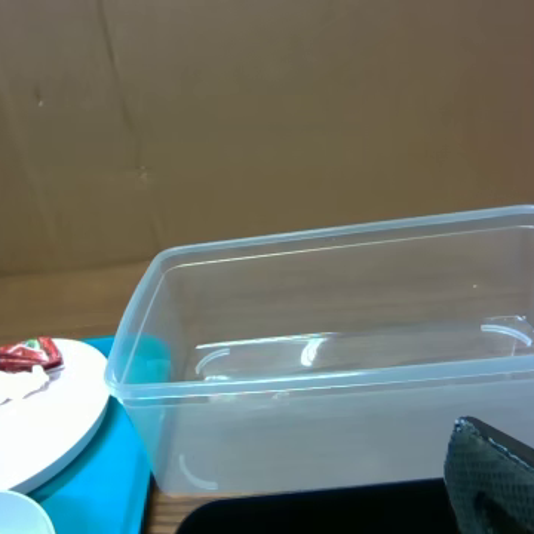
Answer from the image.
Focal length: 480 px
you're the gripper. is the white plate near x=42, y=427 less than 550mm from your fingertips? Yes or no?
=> Yes.
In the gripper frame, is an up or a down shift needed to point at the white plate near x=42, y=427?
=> Down.
